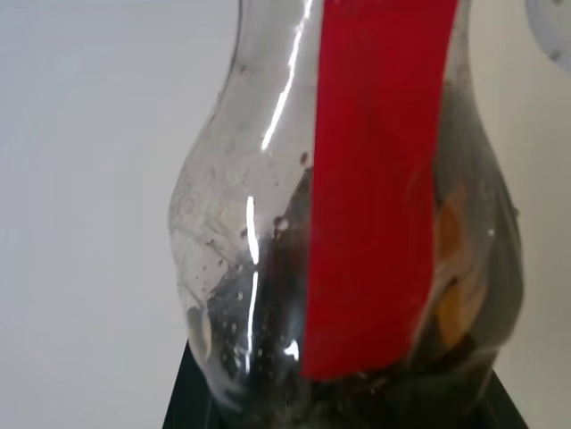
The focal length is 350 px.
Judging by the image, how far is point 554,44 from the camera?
0.836 feet

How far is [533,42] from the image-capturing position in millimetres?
264

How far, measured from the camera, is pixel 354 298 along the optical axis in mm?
98

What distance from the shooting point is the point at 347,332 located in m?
0.080

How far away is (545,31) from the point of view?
0.847ft

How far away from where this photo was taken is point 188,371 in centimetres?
6.7
